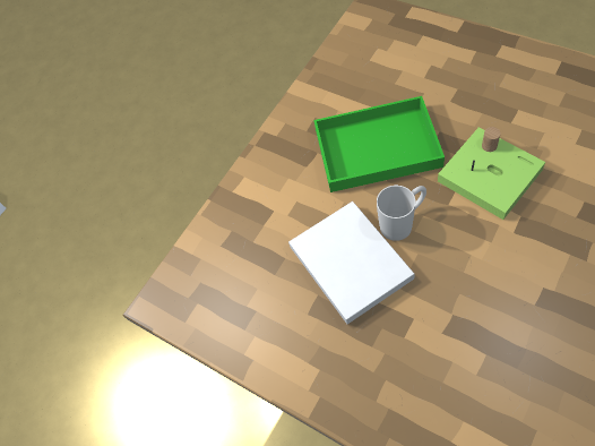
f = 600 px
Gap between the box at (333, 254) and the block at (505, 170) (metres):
0.171
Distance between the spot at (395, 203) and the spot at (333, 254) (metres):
0.158
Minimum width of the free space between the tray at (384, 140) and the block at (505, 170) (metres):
0.010
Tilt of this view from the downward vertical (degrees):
31
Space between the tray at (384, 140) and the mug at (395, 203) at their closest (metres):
0.075
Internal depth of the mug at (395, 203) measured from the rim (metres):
0.092
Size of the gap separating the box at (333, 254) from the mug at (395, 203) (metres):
0.008
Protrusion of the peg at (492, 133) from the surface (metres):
0.042
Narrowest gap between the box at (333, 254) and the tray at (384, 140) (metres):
0.047
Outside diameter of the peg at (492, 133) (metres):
0.031
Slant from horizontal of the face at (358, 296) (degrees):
0
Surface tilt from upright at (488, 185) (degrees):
90
